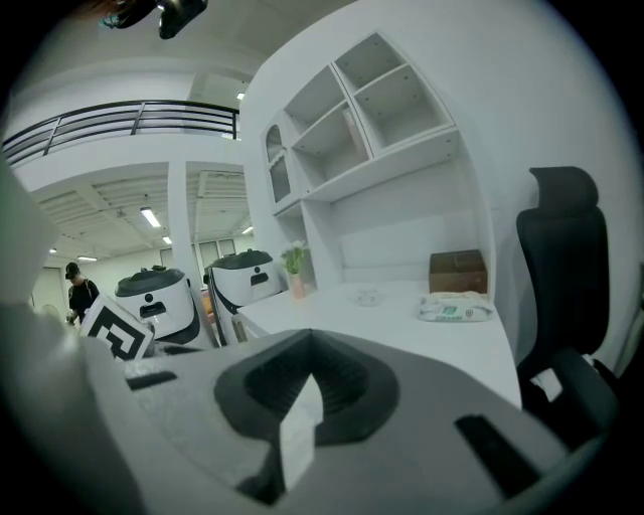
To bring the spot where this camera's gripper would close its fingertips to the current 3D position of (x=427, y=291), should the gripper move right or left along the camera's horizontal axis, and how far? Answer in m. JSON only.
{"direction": "right", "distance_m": 0.417}

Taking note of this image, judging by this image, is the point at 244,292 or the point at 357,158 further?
the point at 244,292

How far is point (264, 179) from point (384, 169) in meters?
1.272

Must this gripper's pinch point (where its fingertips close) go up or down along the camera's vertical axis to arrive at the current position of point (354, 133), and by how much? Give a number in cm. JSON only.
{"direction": "up", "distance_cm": 52.7}

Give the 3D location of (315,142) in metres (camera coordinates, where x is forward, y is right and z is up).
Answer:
(0.715, -0.010, 0.625)

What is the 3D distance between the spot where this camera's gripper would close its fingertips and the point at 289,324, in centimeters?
44.2

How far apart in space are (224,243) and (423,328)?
463.0 cm

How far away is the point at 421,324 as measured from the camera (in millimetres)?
328

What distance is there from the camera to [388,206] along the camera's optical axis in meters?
0.679

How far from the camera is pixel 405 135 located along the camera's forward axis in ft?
1.745

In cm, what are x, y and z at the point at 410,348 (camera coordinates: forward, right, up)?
(26.4, 19.6, -19.5)

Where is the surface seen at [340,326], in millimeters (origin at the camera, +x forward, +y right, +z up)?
(428, 70, -210)

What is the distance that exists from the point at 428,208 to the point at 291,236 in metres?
0.795

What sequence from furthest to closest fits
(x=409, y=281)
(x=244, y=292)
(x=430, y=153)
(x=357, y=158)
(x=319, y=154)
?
(x=244, y=292)
(x=319, y=154)
(x=357, y=158)
(x=409, y=281)
(x=430, y=153)

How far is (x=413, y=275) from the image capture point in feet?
2.118

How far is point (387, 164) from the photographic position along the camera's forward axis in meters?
0.487

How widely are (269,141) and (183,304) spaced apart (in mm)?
1215

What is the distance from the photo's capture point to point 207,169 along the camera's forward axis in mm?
1582

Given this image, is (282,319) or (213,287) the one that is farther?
(213,287)

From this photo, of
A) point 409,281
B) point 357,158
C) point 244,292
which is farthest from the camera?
point 244,292

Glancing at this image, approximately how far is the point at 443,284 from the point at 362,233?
47.9cm

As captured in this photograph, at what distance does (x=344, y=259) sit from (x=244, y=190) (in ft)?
9.346

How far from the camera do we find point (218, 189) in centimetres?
240.7

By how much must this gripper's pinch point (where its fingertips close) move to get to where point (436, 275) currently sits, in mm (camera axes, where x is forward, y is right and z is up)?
(317, 398, -8)

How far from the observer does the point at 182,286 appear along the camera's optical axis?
81.6 cm

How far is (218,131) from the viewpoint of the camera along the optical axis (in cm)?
166.6
